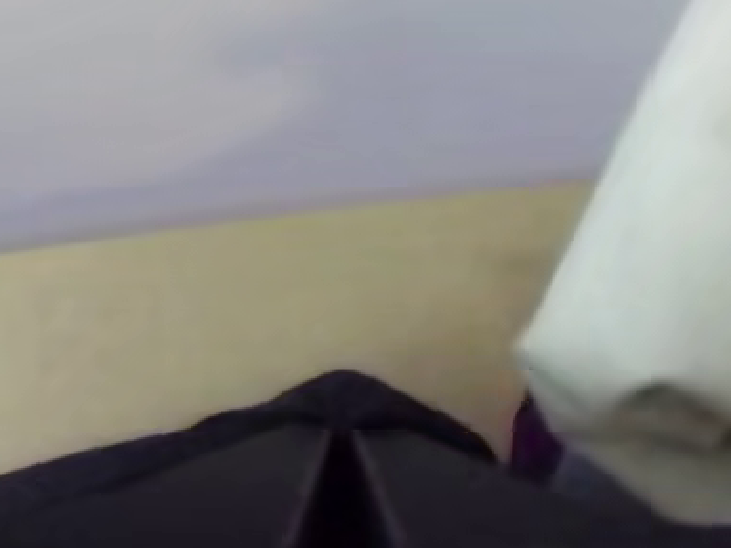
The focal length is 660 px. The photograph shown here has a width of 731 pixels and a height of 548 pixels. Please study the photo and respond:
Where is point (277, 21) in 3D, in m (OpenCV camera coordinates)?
(-0.043, -0.123, 0.302)

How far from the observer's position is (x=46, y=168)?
0.374 metres

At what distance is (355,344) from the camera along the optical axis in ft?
0.867

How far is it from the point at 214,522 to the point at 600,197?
0.215 feet

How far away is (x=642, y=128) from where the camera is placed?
8.7cm

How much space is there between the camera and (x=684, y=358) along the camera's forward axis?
6.8 centimetres

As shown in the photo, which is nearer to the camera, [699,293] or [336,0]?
[699,293]

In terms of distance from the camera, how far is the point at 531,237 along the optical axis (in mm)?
278

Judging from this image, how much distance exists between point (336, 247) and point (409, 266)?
0.112ft

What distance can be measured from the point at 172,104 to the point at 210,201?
8.4cm

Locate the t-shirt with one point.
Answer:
[4, 497]

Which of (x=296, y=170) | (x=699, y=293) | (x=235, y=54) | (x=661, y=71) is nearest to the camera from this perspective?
(x=699, y=293)

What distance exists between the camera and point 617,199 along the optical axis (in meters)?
0.082

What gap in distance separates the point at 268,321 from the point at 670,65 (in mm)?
210

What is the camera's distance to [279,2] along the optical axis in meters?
0.293

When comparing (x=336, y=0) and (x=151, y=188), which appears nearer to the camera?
(x=336, y=0)

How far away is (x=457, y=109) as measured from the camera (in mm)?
356

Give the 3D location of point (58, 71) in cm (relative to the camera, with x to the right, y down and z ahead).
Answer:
(-16.4, -10.8, 31.2)
